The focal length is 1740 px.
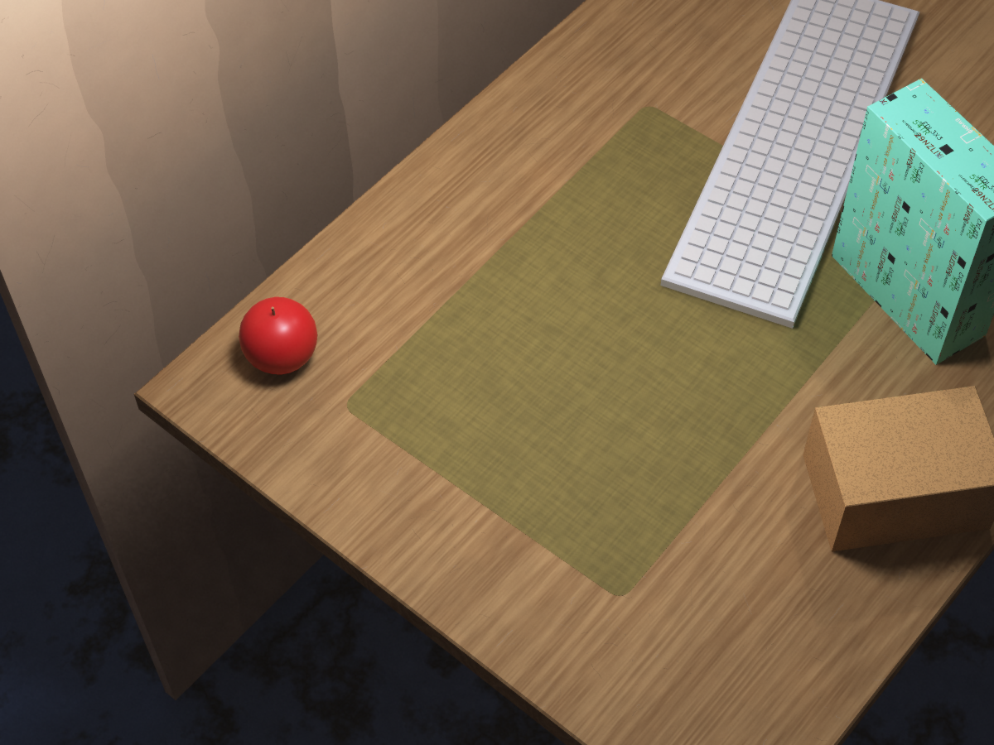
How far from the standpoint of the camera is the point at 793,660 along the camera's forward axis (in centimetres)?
143.2

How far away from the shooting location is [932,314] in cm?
155.7

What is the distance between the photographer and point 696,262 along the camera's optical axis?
164.4cm

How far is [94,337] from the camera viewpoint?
1751 millimetres

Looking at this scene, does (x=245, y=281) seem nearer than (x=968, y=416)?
No

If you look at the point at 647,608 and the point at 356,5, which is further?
the point at 356,5

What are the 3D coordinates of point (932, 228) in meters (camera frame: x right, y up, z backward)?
(0.373, 0.123, -1.494)

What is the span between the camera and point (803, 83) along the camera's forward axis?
1768mm

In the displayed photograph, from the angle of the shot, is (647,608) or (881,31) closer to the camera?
(647,608)

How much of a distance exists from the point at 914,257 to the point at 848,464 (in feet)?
0.71

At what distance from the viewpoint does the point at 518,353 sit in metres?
1.61

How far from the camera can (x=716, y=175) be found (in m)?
1.70

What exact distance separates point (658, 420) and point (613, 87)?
40.6 cm

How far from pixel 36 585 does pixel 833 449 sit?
1404 mm

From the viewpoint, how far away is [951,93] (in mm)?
1781

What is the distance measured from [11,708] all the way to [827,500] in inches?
52.84

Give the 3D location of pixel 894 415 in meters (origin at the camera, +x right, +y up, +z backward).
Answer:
(0.335, -0.036, -1.471)

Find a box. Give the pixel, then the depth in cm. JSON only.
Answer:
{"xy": [902, 468], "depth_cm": 144.2}
